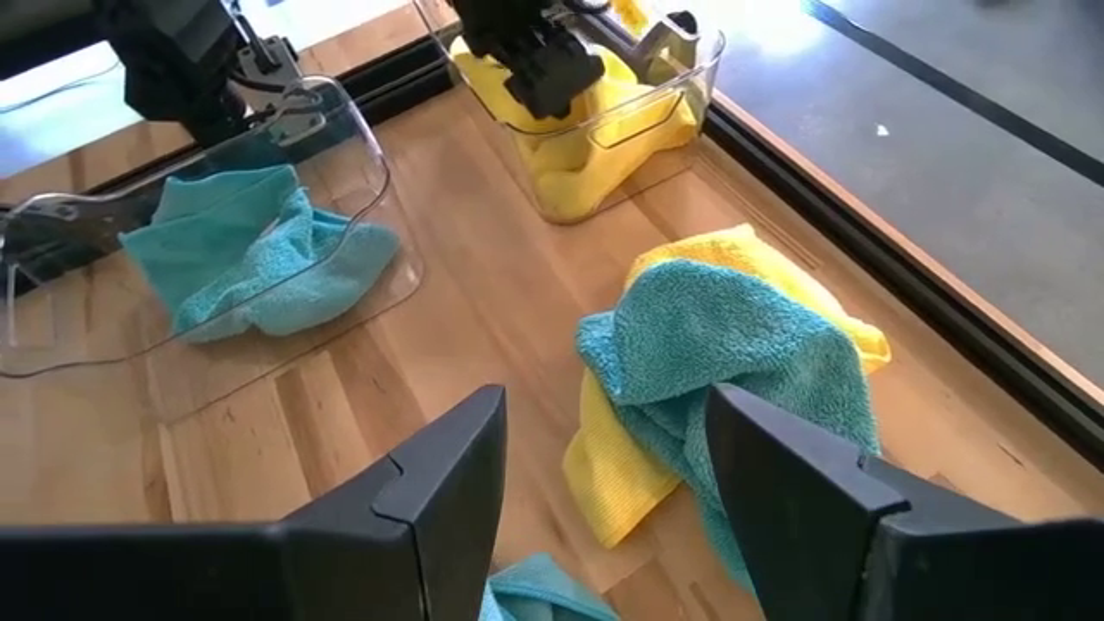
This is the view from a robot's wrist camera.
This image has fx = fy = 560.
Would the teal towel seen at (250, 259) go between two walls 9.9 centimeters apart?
no
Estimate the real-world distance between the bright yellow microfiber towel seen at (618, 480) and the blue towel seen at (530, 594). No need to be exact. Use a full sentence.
As the crow flies, the bright yellow microfiber towel seen at (618, 480) to the blue towel seen at (530, 594) is 8 centimeters.
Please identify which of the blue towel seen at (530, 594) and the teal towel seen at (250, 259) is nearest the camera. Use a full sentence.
Of the blue towel seen at (530, 594) and the teal towel seen at (250, 259), the shallower in depth is the blue towel.
